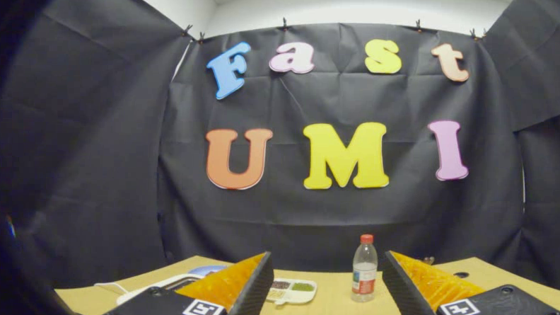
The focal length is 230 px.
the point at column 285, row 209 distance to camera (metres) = 0.920
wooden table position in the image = column 329, row 313
